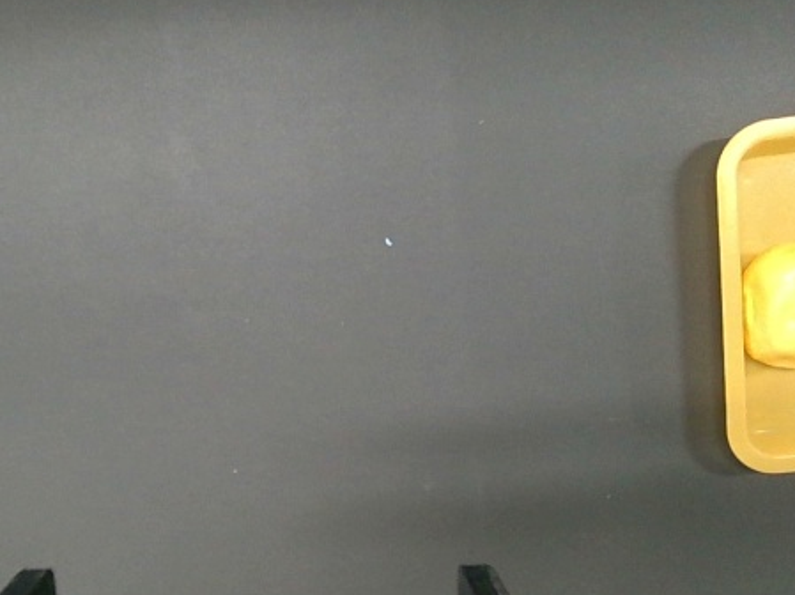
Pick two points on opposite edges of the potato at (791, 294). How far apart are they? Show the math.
True span ≈ 8.8 cm
Edge pixels: (791, 245), (791, 367)
Span in pixels = 367 − 245 = 122 px
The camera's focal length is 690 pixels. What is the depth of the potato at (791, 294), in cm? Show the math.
Depth = focal length × true span ÷ span in pixels = 690 × 8.8 ÷ 122 = 49.8 cm
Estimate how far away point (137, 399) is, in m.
0.570
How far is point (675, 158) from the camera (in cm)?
51.8
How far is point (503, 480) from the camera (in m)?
0.561
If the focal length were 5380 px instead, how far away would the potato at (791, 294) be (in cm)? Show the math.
Depth = focal length × true span ÷ span in pixels = 5380 × 8.8 ÷ 122 = 388.1 cm
